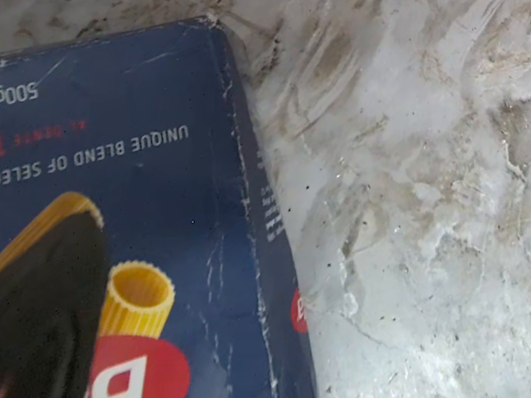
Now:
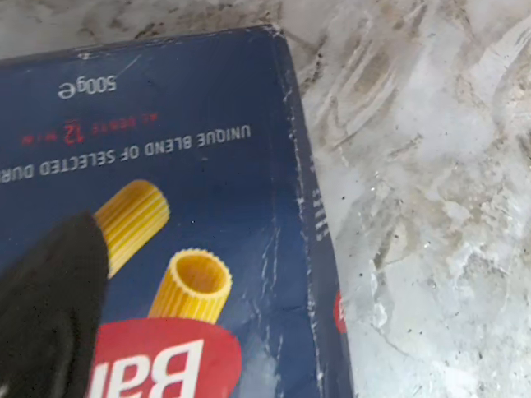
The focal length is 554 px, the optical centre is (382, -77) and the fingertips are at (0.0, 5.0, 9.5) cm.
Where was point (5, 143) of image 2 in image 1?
out of view
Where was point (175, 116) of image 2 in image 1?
[105, 121]
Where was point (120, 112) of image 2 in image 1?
[44, 121]
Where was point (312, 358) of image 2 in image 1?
[264, 365]
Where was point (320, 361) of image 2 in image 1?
[275, 367]
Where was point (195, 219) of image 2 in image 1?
[131, 230]
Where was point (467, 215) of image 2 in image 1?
[438, 196]
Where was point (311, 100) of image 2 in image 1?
[270, 89]
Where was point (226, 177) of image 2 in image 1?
[164, 182]
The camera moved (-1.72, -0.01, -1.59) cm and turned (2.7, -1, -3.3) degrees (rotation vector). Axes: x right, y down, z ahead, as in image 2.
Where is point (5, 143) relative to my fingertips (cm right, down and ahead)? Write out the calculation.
In image 1: out of view, so can't triangulate
Depth by eye ≈ 18.3 cm
Right of the camera ≈ -12.5 cm
Down from the camera ≈ 6.8 cm
Offset = (right, down, depth) - fingertips = (-12.5, 6.8, 18.3) - (0.0, 5.0, 9.5) = (-12.5, 1.8, 8.8) cm
Between the fingers? no
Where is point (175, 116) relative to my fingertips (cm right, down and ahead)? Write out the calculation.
In image 1: (105, 121)
Lens distortion: small
Without the rotation = (105, 121) rotated by (-2.7, 1, 3.3) degrees = (101, 133)
Disparity in x = 101 - 175 = -74 px
Pixels from centre = 101 - 382 = -281 px
Depth = (focal length × move right - pixels from centre × move ahead) / disparity = (554 × (-1.72) - (-281) × (-1.59)) / (-74) = (-952.88 - 446.79) / (-74) = -1399.67 / (-74) = 18.9 cm
Right of the camera ≈ -7.1 cm
Down from the camera ≈ 6.1 cm
Offset = (right, down, depth) - fingertips = (-7.1, 6.1, 18.9) - (0.0, 5.0, 9.5) = (-7.1, 1.1, 9.4) cm
Between the fingers? no
